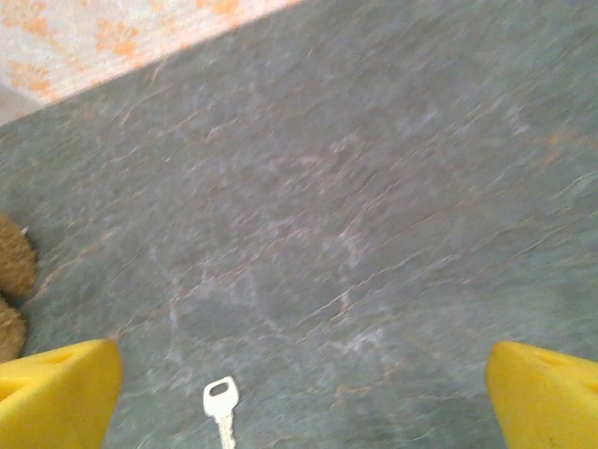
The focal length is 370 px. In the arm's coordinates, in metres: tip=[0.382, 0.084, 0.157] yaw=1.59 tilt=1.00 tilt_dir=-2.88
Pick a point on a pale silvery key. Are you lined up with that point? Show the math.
Pale silvery key: pixel (219, 404)
Spot straight below the gripper: (391, 392)
Error right in the picture ≈ -0.113 m
Error up in the picture ≈ -0.004 m
Picture right, in the arm's axes = (cos(yaw), sin(yaw)) = (cos(1.59), sin(1.59)) = (-0.019, 1.000)
Picture up, in the arm's axes = (-sin(yaw), cos(yaw)) = (-1.000, -0.019)
Move = error right · picture right + error up · picture up = -0.113 · (-0.019, 1.000) + (-0.004) · (-1.000, -0.019) = (0.006, -0.113) m
Goal = tip + move = (0.382, 0.084) + (0.006, -0.113) = (0.388, -0.029) m
Length of the move = √(0.006² + (-0.113)²) = 0.113 m
Lined up (within 0.02 m)? 0.113 ≥ 0.02, so no
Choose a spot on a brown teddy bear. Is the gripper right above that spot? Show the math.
Brown teddy bear: pixel (17, 254)
Spot straight below the gripper: (391, 392)
Error right in the picture ≈ -0.334 m
Error up in the picture ≈ 0.126 m
Picture right, in the arm's axes = (cos(yaw), sin(yaw)) = (cos(1.59), sin(1.59)) = (-0.019, 1.000)
Picture up, in the arm's axes = (-sin(yaw), cos(yaw)) = (-1.000, -0.019)
Move = error right · picture right + error up · picture up = -0.334 · (-0.019, 1.000) + 0.126 · (-1.000, -0.019) = (-0.120, -0.336) m
Goal = tip + move = (0.382, 0.084) + (-0.120, -0.336) = (0.262, -0.252) m
Length of the move = √((-0.120)² + (-0.336)²) = 0.357 m
Lined up (within 0.02 m)? 0.357 ≥ 0.02, so no
